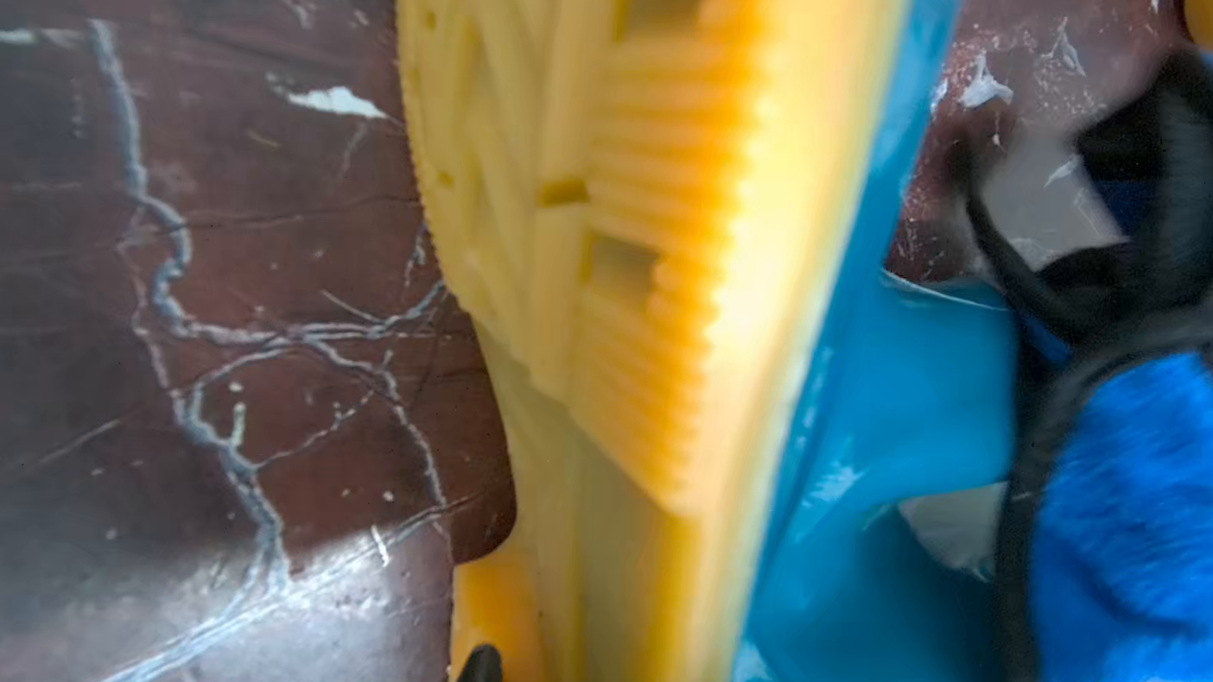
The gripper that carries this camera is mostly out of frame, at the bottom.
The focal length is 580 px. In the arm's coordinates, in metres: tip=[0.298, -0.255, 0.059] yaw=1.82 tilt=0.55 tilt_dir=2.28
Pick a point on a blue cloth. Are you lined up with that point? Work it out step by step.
Blue cloth: pixel (1165, 592)
Where the gripper would land: (510, 550)
Offset right in the picture ~ 0.138 m
Offset up in the picture ~ -0.017 m
Picture right, in the arm's axes = (cos(yaw), sin(yaw)) = (cos(1.82), sin(1.82)) = (-0.247, 0.969)
Picture up, in the arm's axes = (-sin(yaw), cos(yaw)) = (-0.969, -0.247)
Move = offset right * picture right + offset up * picture up = 0.138 * (-0.247, 0.969) + (-0.017) * (-0.969, -0.247) = (-0.018, 0.138) m
Goal = tip + move = (0.298, -0.255) + (-0.018, 0.138) = (0.280, -0.117) m
Length of the move = sqrt((-0.018)**2 + 0.138**2) = 0.139 m
Lined up (within 0.02 m)? 0.139 >= 0.02, so no
